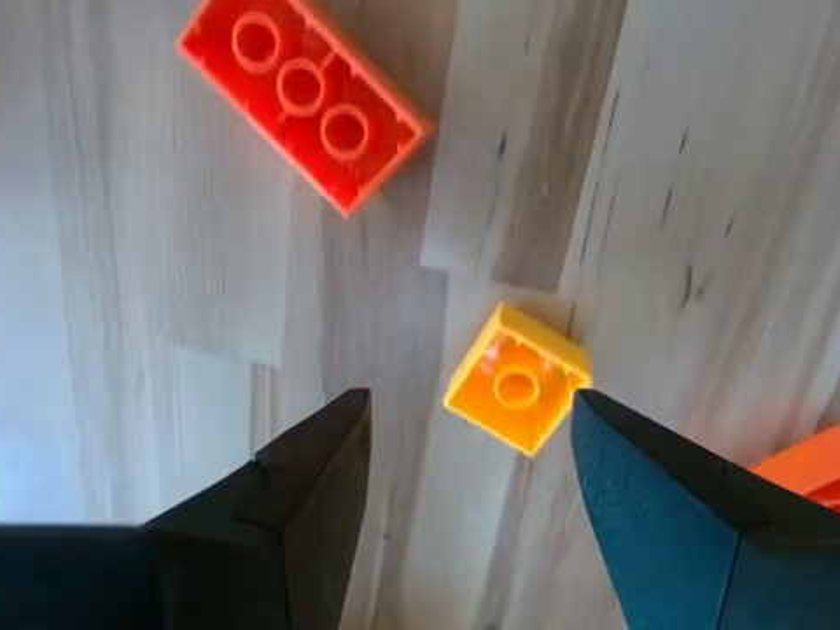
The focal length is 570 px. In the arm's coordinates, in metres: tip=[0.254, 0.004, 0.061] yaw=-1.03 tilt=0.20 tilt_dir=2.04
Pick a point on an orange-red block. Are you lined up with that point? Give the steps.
Orange-red block: at (308, 102)
Spot straight below the gripper: (506, 319)
Gap right in the image ≈ -0.054 m
Gap up in the image ≈ 0.059 m
Image right, in the arm's axes = (cos(yaw), sin(yaw)) = (cos(-1.03), sin(-1.03)) = (0.515, -0.857)
Image up, in the arm's axes = (-sin(yaw), cos(yaw)) = (0.857, 0.515)
Move = gap right × image right + gap up × image up = -0.054 × (0.515, -0.857) + 0.059 × (0.857, 0.515) = (0.023, 0.077) m
Goal = tip + move = (0.254, 0.004) + (0.023, 0.077) = (0.277, 0.081) m
Distance to move = √(0.023² + 0.077²) = 0.080 m
Lined up (within 0.02 m)? 0.080 ≥ 0.02, so no
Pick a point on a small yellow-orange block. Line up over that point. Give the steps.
Small yellow-orange block: at (517, 378)
Spot straight below the gripper: (506, 319)
Gap right in the image ≈ 0.004 m
Gap up in the image ≈ -0.017 m
Image right, in the arm's axes = (cos(yaw), sin(yaw)) = (cos(-1.03), sin(-1.03)) = (0.515, -0.857)
Image up, in the arm's axes = (-sin(yaw), cos(yaw)) = (0.857, 0.515)
Move = gap right × image right + gap up × image up = 0.004 × (0.515, -0.857) + (-0.017) × (0.857, 0.515) = (-0.013, -0.012) m
Goal = tip + move = (0.254, 0.004) + (-0.013, -0.012) = (0.241, -0.008) m
Distance to move = √((-0.013)² + (-0.012)²) = 0.018 m
Lined up already (within 0.02 m)? 0.018 < 0.02, so yes
